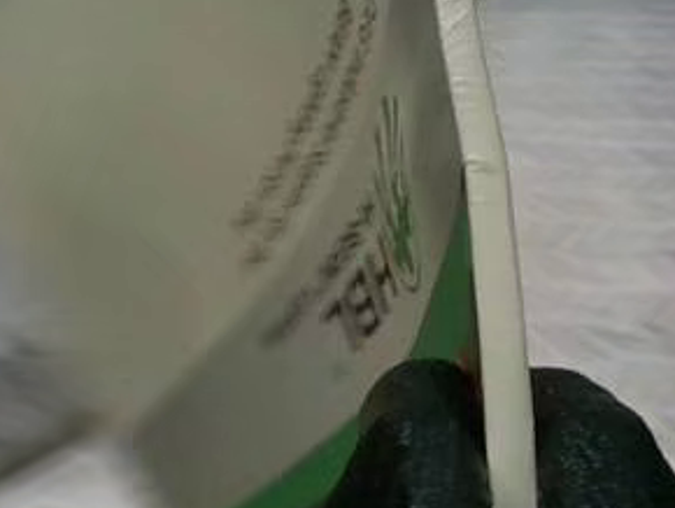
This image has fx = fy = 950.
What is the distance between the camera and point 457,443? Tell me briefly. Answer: The range from the camera to point 457,443 is 2.7 inches.
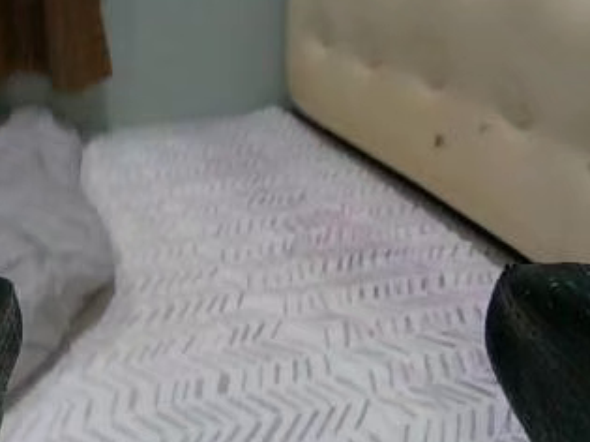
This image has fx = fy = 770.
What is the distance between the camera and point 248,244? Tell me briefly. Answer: The range from the camera to point 248,244 is 35.4 inches.
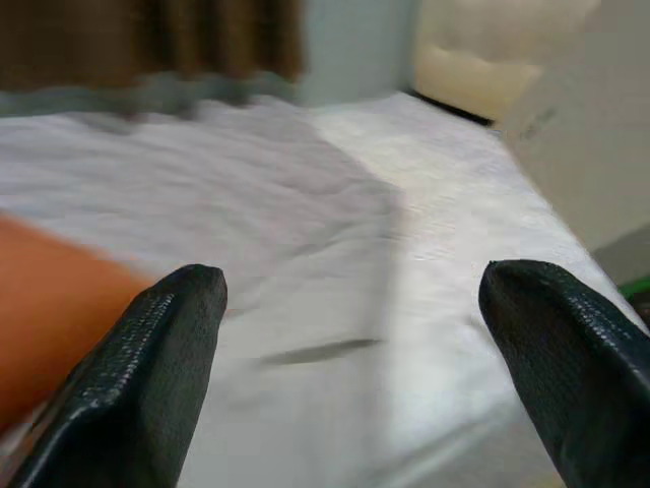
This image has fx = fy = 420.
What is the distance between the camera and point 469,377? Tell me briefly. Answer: The range from the camera to point 469,377 is 16.2 inches.
